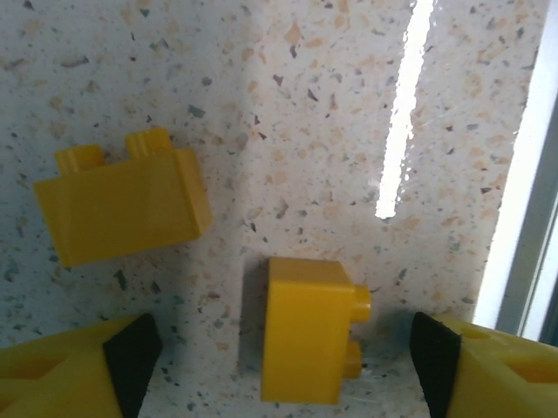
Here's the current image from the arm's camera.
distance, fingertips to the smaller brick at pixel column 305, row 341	17 mm
